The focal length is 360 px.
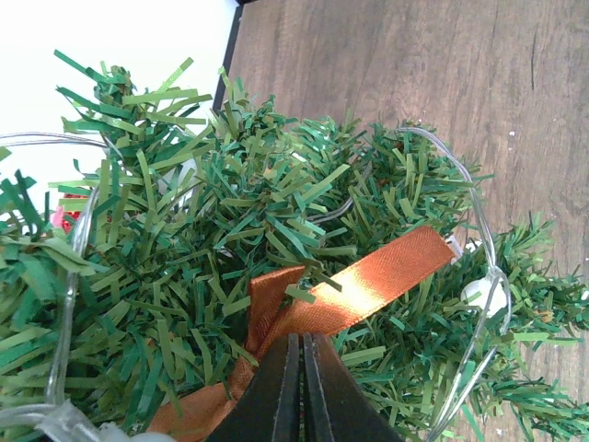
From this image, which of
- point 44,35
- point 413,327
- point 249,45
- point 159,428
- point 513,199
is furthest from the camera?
point 249,45

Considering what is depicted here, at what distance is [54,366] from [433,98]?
1.515 ft

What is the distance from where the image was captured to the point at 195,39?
620 millimetres

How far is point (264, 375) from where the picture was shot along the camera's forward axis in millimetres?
69

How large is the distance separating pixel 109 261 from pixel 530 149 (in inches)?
16.26

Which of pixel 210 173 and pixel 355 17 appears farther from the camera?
pixel 355 17

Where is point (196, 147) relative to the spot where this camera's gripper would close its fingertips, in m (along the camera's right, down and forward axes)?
(-0.030, -0.057, 0.010)

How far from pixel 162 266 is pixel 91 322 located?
2.2 cm

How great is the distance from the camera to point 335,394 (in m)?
0.061

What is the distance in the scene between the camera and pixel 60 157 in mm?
446

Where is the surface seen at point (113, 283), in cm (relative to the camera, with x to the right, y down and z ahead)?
(-4.1, 1.3, 7.9)

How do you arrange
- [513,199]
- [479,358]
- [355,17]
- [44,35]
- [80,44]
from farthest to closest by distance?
[355,17] > [80,44] > [44,35] > [513,199] > [479,358]

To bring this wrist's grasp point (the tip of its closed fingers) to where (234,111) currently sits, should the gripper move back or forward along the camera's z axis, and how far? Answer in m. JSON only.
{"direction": "forward", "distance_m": 0.030}

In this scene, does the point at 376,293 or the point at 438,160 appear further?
the point at 438,160

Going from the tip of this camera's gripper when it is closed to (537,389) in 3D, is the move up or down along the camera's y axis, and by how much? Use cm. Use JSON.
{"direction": "down", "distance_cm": 4.8}

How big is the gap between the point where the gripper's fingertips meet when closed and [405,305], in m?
0.047

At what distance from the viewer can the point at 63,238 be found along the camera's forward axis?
0.067 meters

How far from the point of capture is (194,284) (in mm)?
92

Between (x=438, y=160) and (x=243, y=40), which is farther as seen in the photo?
(x=243, y=40)

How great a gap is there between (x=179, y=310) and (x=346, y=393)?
4.5 cm

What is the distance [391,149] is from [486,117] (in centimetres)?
31.0

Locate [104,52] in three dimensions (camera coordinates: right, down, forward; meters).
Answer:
(-0.264, -0.234, 0.485)

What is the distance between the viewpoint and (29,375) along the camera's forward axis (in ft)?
0.197

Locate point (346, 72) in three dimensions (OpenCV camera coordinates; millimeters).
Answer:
(68, -215, 508)

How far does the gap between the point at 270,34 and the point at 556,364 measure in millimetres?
598

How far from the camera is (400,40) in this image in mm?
477

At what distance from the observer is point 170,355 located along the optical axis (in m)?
0.077
